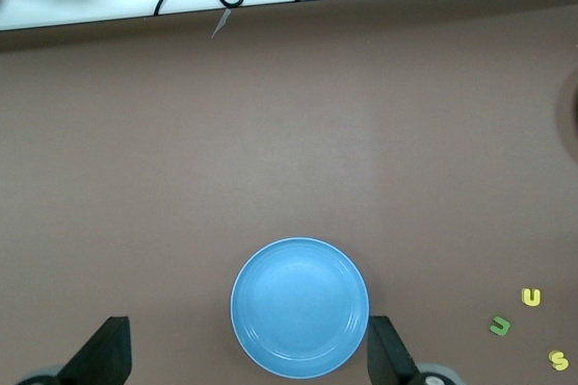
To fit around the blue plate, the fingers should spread 19.8 cm.
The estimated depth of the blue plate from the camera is 59.4 cm.
